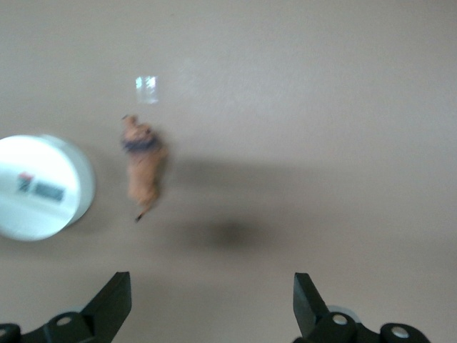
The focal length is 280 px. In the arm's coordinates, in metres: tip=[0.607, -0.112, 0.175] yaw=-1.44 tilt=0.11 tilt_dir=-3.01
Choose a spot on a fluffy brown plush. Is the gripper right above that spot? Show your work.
Fluffy brown plush: pixel (145, 148)
Where the gripper would land: (222, 194)
Offset right in the picture ≈ -0.074 m
Offset up in the picture ≈ 0.066 m
Picture right, in the arm's axes = (cos(yaw), sin(yaw)) = (cos(-1.44), sin(-1.44)) = (0.130, -0.991)
Picture up, in the arm's axes = (-sin(yaw), cos(yaw)) = (0.991, 0.130)
Move = offset right × picture right + offset up × picture up = -0.074 × (0.130, -0.991) + 0.066 × (0.991, 0.130) = (0.056, 0.082) m
New position = tip + move = (0.607, -0.112) + (0.056, 0.082) = (0.663, -0.030) m
Length of the move = √(0.056² + 0.082²) = 0.099 m
Lined up (within 0.02 m)? 0.099 ≥ 0.02, so no
